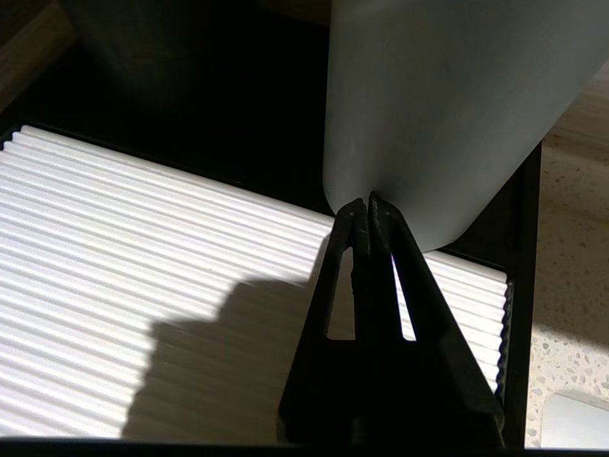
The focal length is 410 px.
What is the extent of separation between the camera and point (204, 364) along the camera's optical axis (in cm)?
12.5

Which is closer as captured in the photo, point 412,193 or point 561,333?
point 412,193

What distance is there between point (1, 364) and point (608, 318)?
26.2 cm

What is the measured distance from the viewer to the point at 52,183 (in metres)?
0.156

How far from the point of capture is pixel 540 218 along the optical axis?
0.230 metres

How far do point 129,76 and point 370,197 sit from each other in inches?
3.85

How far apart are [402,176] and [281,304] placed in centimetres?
5.6

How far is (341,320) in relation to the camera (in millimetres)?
145

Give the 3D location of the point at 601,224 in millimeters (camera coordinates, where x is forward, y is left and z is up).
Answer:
(227, -174, 3)

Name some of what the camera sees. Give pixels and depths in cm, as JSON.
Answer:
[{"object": "ribbed white top panel", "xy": [117, 254], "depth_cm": 14.2}]

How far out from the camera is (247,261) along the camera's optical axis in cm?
14.2

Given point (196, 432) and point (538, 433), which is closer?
point (196, 432)

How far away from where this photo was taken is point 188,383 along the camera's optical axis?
12.2 centimetres

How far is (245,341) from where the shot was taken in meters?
0.129

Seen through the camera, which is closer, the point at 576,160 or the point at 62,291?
the point at 62,291

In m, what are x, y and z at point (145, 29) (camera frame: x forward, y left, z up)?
(0.136, 0.051, 0.064)

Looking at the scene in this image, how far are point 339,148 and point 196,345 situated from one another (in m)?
0.074

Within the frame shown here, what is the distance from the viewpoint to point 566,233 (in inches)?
8.87
